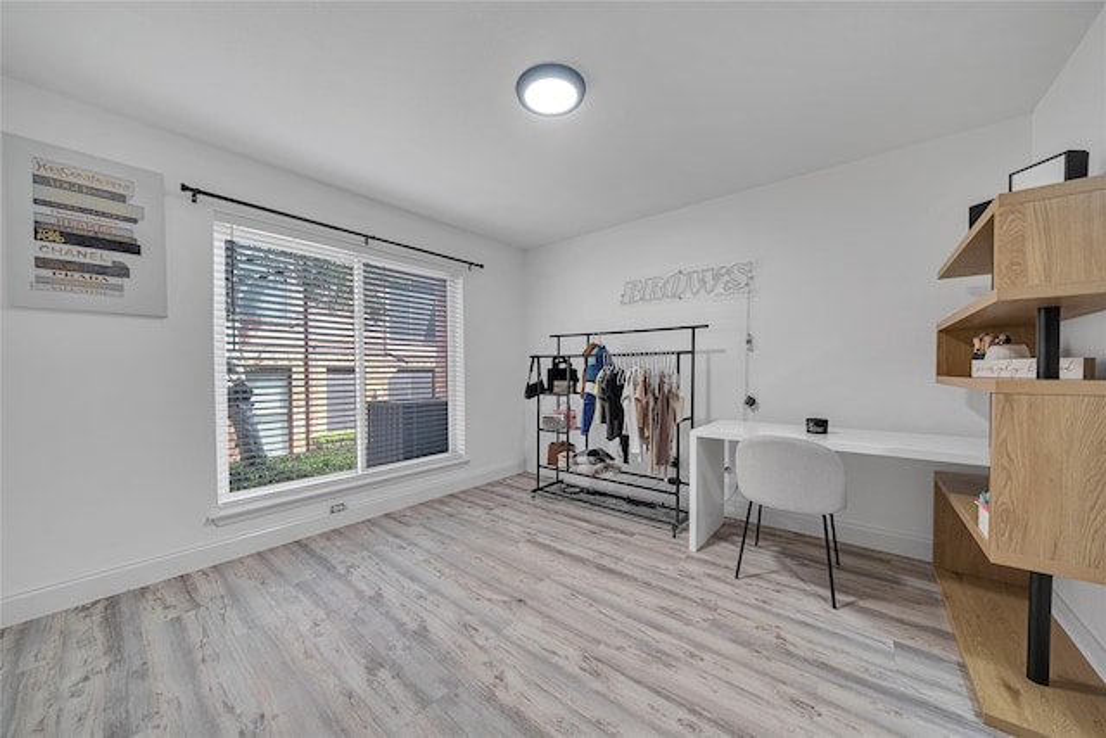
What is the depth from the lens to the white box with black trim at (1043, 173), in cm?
138.6
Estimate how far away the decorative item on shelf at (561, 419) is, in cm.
377.7
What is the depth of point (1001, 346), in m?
1.740
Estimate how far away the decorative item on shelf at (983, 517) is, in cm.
139.3
